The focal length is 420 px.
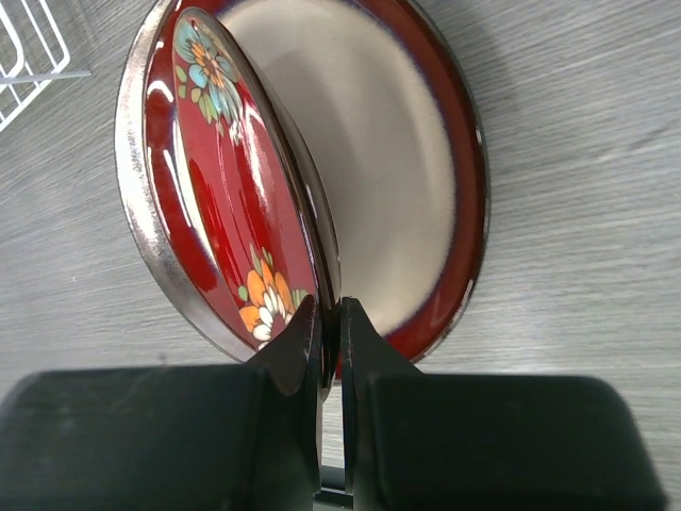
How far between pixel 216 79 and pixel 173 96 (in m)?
0.056

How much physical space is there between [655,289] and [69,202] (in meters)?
0.405

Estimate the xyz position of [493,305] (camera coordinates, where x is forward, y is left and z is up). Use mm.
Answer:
(211, -77, -25)

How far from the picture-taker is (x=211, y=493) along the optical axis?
3.4 centimetres

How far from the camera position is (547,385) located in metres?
0.033

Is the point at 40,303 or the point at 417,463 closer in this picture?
the point at 417,463

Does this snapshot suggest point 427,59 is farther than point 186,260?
No

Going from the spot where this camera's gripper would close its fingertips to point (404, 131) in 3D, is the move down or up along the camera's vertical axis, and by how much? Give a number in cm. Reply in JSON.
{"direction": "up", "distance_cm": 6.7}

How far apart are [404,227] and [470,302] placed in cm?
6.6

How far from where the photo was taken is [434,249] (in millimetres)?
171

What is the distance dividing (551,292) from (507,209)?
0.148 ft

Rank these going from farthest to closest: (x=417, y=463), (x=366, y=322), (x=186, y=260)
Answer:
(x=186, y=260) > (x=366, y=322) > (x=417, y=463)

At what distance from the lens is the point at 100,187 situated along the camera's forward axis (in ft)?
1.056

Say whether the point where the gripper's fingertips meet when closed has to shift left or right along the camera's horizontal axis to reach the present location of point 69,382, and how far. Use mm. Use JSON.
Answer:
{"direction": "left", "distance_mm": 19}

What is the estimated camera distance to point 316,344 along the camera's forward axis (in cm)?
10.3

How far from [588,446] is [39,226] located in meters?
0.458

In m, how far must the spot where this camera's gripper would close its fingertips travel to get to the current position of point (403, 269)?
0.048

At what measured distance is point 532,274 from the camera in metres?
0.198

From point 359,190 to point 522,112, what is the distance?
0.078 metres

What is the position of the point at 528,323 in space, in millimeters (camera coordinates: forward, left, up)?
(206, -93, -34)

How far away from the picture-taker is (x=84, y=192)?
1.091ft

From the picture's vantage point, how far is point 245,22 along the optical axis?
184 mm

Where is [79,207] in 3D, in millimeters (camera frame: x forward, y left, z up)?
(342, 218, 40)

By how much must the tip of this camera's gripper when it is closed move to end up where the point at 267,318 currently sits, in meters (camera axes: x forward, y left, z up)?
(0.040, 0.031, -0.011)

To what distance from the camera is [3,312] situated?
0.469 metres

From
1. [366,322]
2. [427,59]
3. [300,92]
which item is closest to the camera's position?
[366,322]

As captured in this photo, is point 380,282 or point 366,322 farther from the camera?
point 380,282
